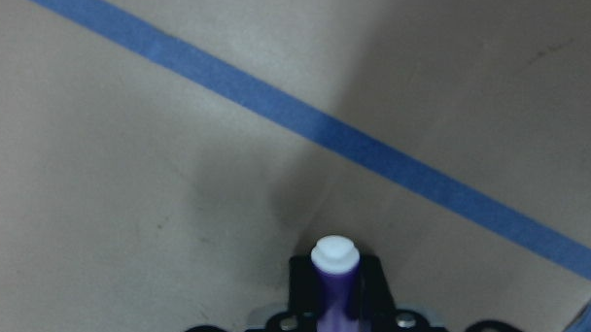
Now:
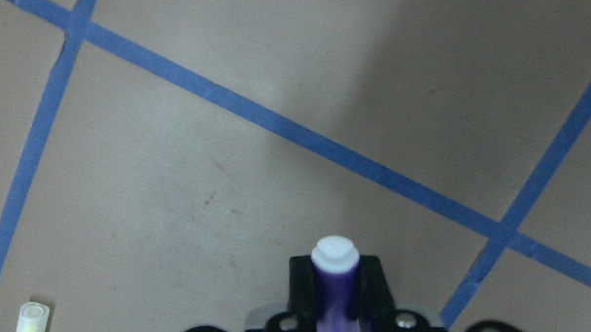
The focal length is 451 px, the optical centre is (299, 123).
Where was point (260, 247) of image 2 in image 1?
[244, 292]
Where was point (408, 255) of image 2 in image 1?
[474, 308]
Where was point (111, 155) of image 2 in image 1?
[4, 151]
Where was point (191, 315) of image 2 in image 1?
out of view
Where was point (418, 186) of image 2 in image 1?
[499, 207]
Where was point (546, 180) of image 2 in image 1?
out of view
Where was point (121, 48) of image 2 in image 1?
out of view
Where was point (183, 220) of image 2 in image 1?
[124, 252]
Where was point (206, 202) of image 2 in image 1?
[159, 225]
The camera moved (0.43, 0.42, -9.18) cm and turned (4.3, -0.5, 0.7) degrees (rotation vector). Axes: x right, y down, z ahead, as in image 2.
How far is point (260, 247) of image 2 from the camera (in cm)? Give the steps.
Same point in image 1: (244, 292)
Lens distortion: small
With the camera's turn undone = (244, 292) rotated by (-4.3, 0.5, -0.7) degrees = (249, 332)
Disparity in y = 332 − 247 = 85 px
Pixels from centre = 332 − 123 = 209 px
Depth = (focal length × move down − pixels from centre × move ahead) ÷ disparity = (451 × 0.42 − 209 × (-9.18)) ÷ 85 = (189.42 − (-1918.62)) ÷ 85 = 2108.04 ÷ 85 = 24.8 cm
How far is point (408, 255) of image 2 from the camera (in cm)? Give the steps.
Same point in image 1: (474, 308)
Lens distortion: small
With the camera's turn undone = (474, 308) rotated by (-4.3, 0.5, -0.7) degrees = (487, 347)
Disparity in y = 347 − 255 = 92 px
Pixels from centre = 347 − 123 = 224 px
Depth = (focal length × move down − pixels from centre × move ahead) ÷ disparity = (451 × 0.42 − 224 × (-9.18)) ÷ 92 = (189.42 − (-2056.32)) ÷ 92 = 2245.74 ÷ 92 = 24.4 cm
